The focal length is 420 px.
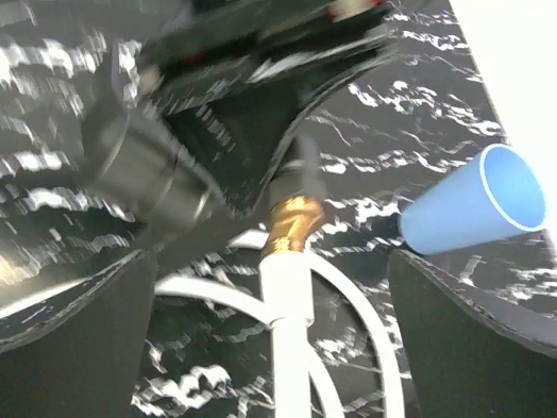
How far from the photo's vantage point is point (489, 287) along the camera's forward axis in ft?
1.643

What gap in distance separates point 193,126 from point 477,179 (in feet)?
0.935

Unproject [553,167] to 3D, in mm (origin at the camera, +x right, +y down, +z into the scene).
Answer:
(392, -59, 590)

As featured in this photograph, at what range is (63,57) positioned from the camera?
377mm

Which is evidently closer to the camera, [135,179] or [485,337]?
[485,337]

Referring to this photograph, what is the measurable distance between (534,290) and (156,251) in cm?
49.4

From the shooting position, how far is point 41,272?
307 mm

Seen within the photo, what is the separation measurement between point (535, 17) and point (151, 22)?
546mm

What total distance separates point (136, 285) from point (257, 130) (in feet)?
0.280

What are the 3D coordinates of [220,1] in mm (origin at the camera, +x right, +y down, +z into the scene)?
(-21, -74, 146)

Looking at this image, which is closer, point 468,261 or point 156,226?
point 156,226

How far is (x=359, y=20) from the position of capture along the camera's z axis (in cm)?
14.1

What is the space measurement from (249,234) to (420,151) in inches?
11.09

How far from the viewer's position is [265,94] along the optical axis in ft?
0.545

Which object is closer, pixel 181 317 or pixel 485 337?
pixel 485 337

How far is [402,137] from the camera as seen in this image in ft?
1.757

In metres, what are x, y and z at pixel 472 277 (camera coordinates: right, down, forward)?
(0.230, 0.081, 0.495)

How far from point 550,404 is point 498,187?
406mm

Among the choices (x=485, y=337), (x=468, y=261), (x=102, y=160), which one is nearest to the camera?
(x=485, y=337)

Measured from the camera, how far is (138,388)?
1.004 ft

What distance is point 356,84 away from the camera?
536mm

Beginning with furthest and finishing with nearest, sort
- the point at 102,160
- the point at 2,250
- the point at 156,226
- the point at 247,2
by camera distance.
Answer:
1. the point at 2,250
2. the point at 156,226
3. the point at 102,160
4. the point at 247,2

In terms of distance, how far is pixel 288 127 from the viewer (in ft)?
0.562
